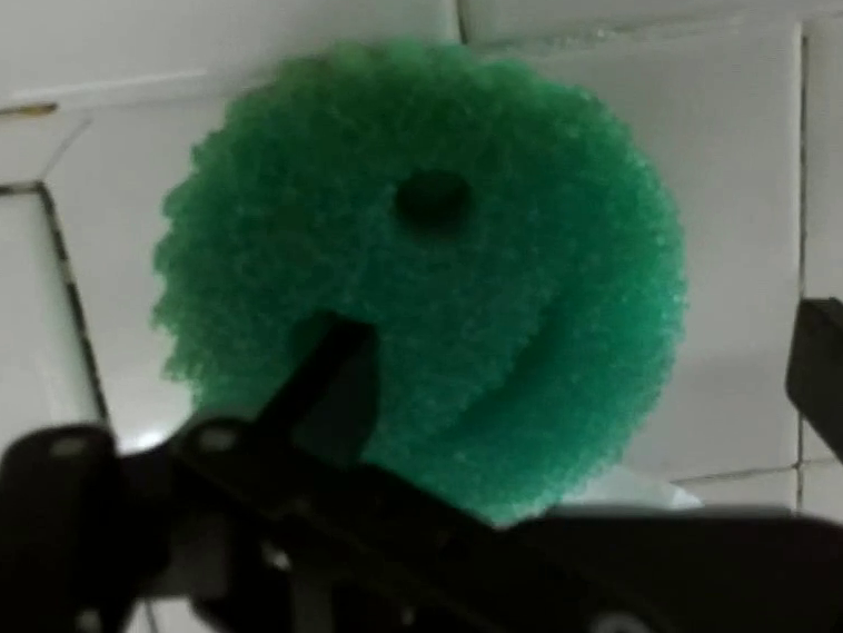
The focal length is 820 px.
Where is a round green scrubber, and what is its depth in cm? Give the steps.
Pixel: (509, 266)
Edges: (187, 174), (674, 355)
Apparent size = sqrt((674 - 187)^2 + (355 - 174)^2) = 520 px
True size: about 9.8 cm
Depth = focal length * true size / apparent size = 820 * 9.8 / 520 = 15.5 cm
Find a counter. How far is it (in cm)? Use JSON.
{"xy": [732, 167], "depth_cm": 18.5}
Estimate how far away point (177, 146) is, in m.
0.177
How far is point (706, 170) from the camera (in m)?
0.185
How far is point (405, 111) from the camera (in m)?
0.141
